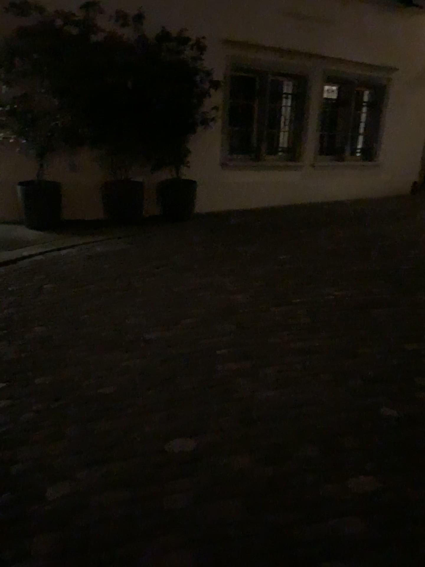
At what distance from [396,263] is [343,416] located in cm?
284

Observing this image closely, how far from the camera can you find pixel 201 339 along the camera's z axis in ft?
10.1

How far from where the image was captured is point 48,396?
242 centimetres

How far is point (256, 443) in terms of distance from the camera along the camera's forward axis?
2.08 metres

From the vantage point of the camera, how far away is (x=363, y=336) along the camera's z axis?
3088mm

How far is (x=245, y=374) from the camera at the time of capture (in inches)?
104

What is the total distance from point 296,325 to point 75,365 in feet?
4.89

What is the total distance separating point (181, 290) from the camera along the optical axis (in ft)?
12.9

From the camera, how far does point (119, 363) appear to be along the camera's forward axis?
2752mm

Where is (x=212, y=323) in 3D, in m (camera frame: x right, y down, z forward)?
(0.01, 0.32, 3.30)

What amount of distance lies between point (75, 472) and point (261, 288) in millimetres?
2411

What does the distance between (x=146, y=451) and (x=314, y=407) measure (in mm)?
853

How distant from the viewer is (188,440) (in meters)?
2.09

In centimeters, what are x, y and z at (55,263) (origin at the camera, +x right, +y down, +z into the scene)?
(-156, -14, 469)

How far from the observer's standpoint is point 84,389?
2.48 metres

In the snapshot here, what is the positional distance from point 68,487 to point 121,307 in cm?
183

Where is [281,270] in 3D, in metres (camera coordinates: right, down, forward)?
(0.66, -0.07, 4.48)
